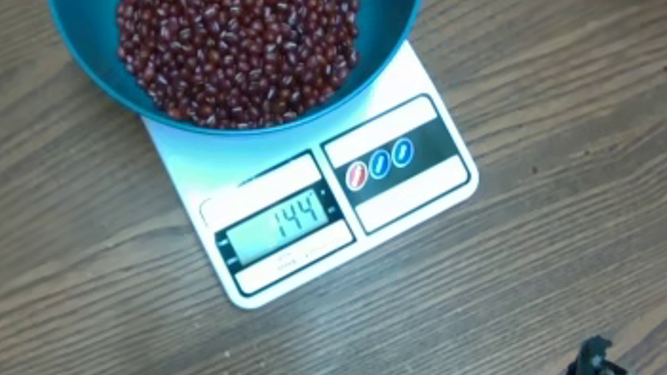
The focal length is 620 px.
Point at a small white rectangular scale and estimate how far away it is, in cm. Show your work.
Pixel: (306, 193)
Edge pixels: (190, 219), (438, 95)
Size in pixels = sqrt((438 - 190)^2 + (219 - 95)^2) = 277 px
Physical size: about 15.3 cm
Depth = focal length * physical size / size in pixels = 620 * 15.3 / 277 = 34.2 cm
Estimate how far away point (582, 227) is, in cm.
35.2
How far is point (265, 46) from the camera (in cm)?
31.1
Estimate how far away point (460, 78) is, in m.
0.37
